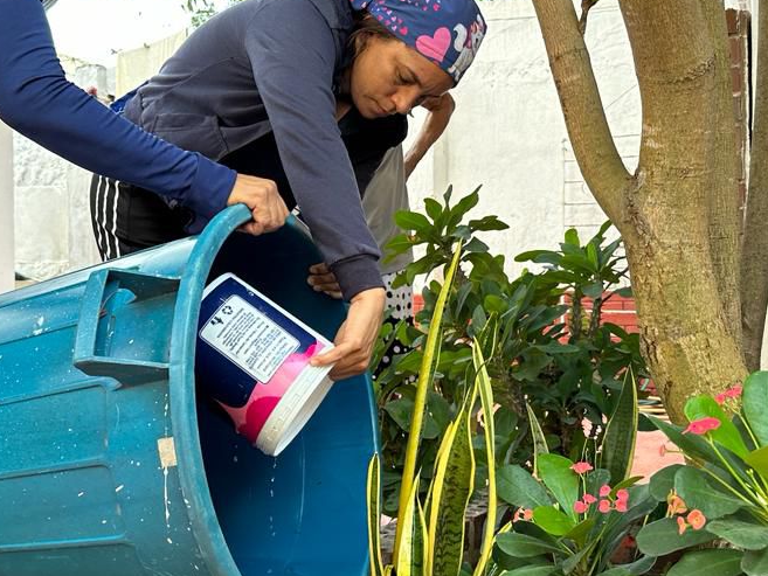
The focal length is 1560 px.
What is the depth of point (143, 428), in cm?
183.9
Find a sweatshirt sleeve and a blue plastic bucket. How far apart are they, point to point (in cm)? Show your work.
Sweatshirt sleeve: at (312, 136), depth: about 214.8 cm
Blue plastic bucket: at (92, 459), depth: about 187.8 cm
Difference across the image: about 48.9 cm
Depth difference = 214.8 - 187.8 = 27.0 cm
Total distance = sqrt(difference across the image^2 + depth difference^2) = sqrt(48.9^2 + 27.0^2) = 55.9 cm
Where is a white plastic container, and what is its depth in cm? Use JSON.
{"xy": [258, 365], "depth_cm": 199.3}
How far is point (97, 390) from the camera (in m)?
1.89
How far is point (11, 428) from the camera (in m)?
1.94
